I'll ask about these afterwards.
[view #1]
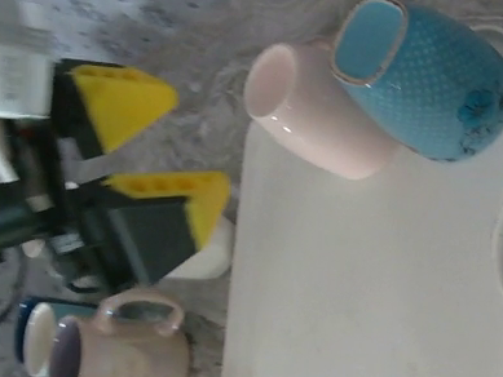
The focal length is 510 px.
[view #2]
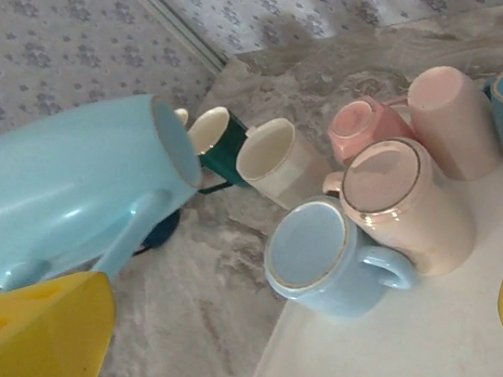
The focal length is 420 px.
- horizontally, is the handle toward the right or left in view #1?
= left
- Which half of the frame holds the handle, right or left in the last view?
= right
